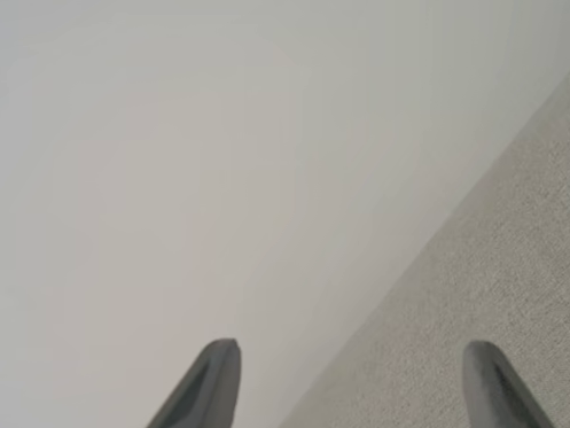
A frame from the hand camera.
Operator: Of point <506, 287> and point <28, 277>, which sits deeper in the scene?
Robot: Point <28, 277> sits farther back.
Operator: What is the range offset of point <297, 347> behind point <385, 92>? In mm, please. Roughly is fine.
Robot: Depth difference is 158 mm.
Operator: how far point <506, 287> from point <75, 141>
In mm, please. Roughly is fine.
Robot: Roughly 483 mm in a straight line.
Operator: How far is point <203, 165> from me, looking through this camera? In mm, please. Roughly is fine.
Robot: The camera is 620 mm from point <203, 165>.
Operator: What is the true 3D distance from point <224, 279> to point <385, 92>? In mm, please. Roughly is fine.
Robot: Approximately 287 mm.
Operator: how far away is point <75, 141> from the camera in this shot
In mm, please. Roughly is fine.
Robot: Close to 618 mm.
Operator: Distance from point <28, 277> to point <203, 165>? In mm, please. Roughly is fine.
Robot: ~263 mm
Operator: Quick one: depth of point <224, 279>? In mm, please. Roughly is fine.
Robot: 686 mm, roughly.
